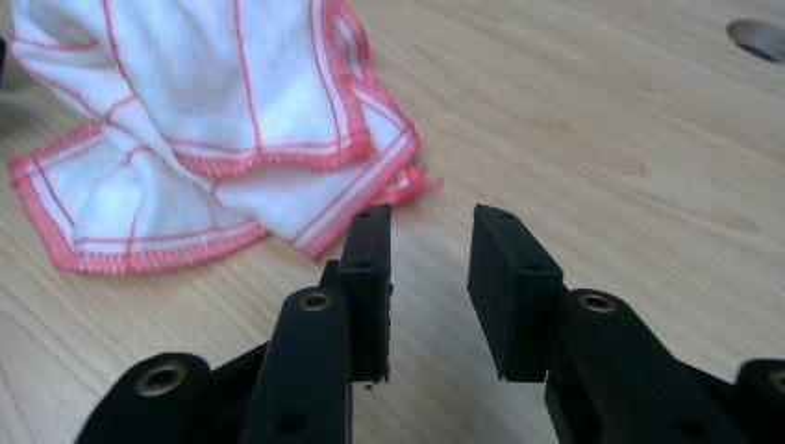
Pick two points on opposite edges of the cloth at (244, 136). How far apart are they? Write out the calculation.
True size ≈ 15.6 cm
Edges: (63, 136), (417, 136)
Apparent size = 417 − 63 = 354 px
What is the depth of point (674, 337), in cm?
14.8
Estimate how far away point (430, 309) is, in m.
0.149
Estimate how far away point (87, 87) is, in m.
0.147
